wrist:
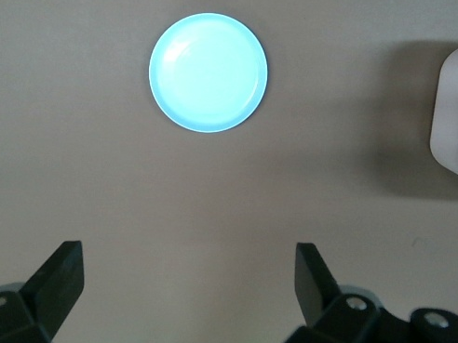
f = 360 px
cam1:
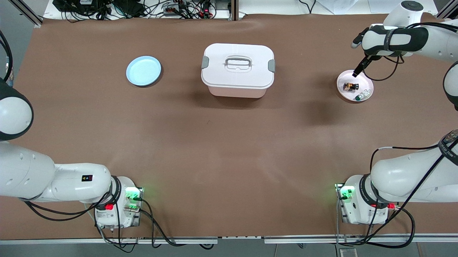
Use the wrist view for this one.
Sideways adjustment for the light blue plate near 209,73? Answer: It's 0.7 centimetres right.
